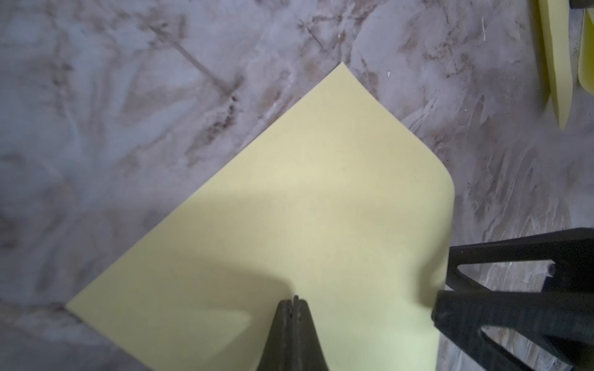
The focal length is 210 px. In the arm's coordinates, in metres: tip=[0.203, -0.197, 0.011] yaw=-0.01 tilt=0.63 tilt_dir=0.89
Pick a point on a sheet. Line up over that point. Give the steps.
Sheet: at (321, 193)
Where the gripper would land: (291, 305)
Offset right in the picture ~ 0.017 m
Offset up in the picture ~ 0.048 m
Picture right, in the arm's axes = (cos(yaw), sin(yaw)) = (cos(-0.01), sin(-0.01)) = (1.000, -0.010)
Picture up, in the arm's axes = (-sin(yaw), cos(yaw)) = (0.010, 1.000)
Move = offset right * picture right + offset up * picture up = 0.017 * (1.000, -0.010) + 0.048 * (0.010, 1.000) = (0.017, 0.048) m
Target = tip + move = (0.203, -0.197) + (0.017, 0.048) = (0.220, -0.149) m
Distance to move = sqrt(0.017**2 + 0.048**2) = 0.051 m
Lined up before the move (within 0.02 m)? 0.051 >= 0.02, so no
